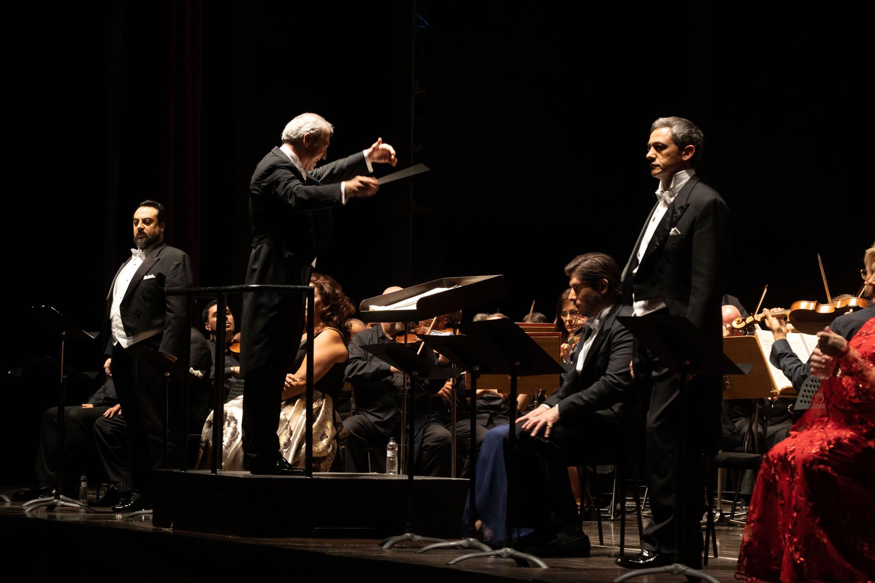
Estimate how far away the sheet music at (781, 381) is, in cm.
919.5
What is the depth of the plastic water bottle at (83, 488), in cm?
1167.2
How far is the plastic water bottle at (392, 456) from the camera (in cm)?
1114.1
